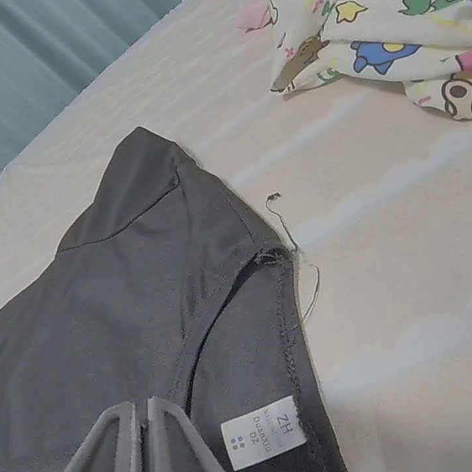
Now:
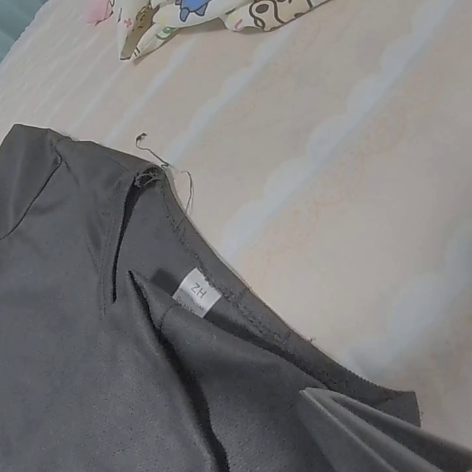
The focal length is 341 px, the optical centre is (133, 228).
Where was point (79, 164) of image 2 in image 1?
[197, 202]
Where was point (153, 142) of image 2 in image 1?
[287, 210]
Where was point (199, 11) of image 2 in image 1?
[380, 67]
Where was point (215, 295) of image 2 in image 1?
[300, 438]
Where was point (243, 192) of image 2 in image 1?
[375, 328]
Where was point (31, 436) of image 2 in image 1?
[63, 470]
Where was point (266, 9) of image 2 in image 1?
[463, 94]
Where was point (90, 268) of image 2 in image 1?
[177, 327]
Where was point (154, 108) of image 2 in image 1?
[297, 165]
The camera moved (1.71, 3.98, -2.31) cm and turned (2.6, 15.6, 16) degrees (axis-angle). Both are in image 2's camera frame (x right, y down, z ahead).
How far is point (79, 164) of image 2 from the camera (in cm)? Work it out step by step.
Same point in image 1: (197, 202)
Lens distortion: small
With the camera's turn undone = (197, 202) rotated by (-2.6, -15.6, -16) degrees = (97, 214)
Disparity in y = 214 - 164 = 50 px
Pixels from centre = 214 - 228 = -14 px
Depth = (focal length * move down - pixels from centre * move ahead) / disparity = (341 * 3.98 - (-14) * (-2.31)) / 50 = (1357.18 - 32.34) / 50 = 1324.84 / 50 = 26.5 cm
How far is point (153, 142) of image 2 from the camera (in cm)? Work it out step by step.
Same point in image 1: (287, 210)
Lens distortion: too large to triangulate
Estimated depth: about 22.9 cm
